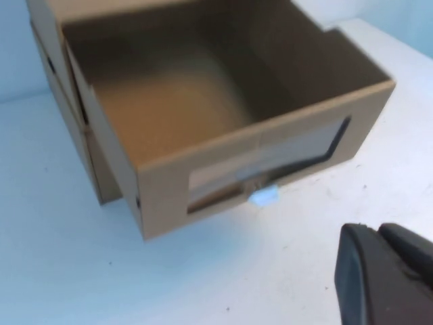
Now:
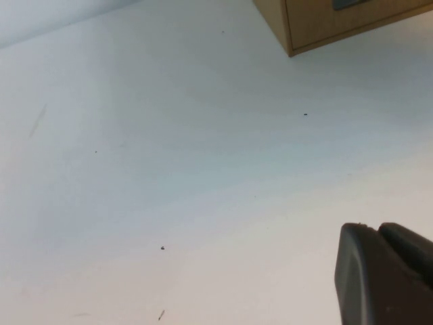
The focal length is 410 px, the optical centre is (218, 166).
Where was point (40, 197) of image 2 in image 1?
out of view
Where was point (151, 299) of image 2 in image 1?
out of view
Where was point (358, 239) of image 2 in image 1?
on the gripper
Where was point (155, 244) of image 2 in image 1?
out of view
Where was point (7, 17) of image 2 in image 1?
out of view
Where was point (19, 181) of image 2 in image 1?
out of view
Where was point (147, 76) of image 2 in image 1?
out of view
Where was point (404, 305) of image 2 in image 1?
on the gripper
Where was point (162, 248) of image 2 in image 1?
out of view
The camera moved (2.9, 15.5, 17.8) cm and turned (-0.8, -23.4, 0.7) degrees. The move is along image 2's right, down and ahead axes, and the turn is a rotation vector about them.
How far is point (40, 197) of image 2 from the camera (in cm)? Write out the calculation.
In image 1: out of view, so can't triangulate
Estimated depth ≈ 38.3 cm
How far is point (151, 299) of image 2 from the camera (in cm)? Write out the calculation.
In image 1: out of view, so can't triangulate
Estimated depth ≈ 28.0 cm
